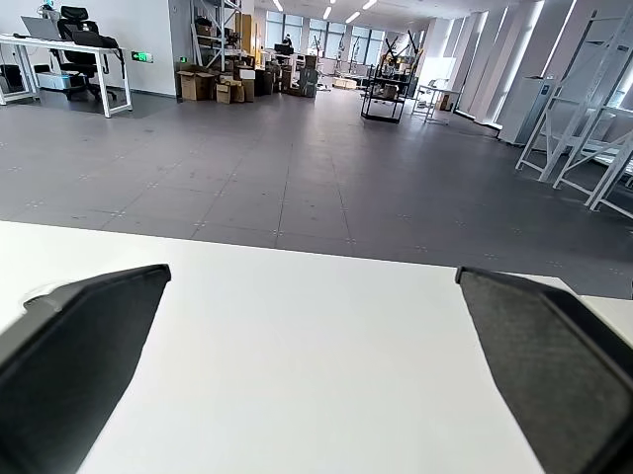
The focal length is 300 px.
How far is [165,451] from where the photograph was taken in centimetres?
23.1

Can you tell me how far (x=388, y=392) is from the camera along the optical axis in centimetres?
29.9

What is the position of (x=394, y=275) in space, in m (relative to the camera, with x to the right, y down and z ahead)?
(0.122, 0.034, 0.471)

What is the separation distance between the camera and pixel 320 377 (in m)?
0.303

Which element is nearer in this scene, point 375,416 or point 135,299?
point 135,299

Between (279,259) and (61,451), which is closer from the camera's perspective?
(61,451)

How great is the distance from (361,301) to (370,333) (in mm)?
54

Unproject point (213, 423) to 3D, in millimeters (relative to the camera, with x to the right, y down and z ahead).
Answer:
(-87, 143, 253)

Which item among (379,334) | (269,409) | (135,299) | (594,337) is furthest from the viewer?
(379,334)

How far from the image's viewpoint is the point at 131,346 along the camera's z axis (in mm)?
79

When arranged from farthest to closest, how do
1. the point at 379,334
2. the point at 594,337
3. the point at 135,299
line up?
1. the point at 379,334
2. the point at 135,299
3. the point at 594,337

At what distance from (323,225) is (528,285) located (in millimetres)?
1639

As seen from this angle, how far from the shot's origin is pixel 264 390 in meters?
0.284

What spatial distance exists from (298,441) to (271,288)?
0.195m

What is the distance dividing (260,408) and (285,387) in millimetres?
30

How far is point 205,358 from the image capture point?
0.304m

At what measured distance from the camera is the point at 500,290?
0.077 meters

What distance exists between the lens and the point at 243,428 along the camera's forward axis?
0.254 metres

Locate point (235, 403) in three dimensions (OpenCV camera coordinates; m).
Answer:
(-0.072, 0.135, 0.270)

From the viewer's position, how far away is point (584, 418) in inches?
2.02

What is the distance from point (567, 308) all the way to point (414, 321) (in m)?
0.347

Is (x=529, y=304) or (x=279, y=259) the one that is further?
(x=279, y=259)
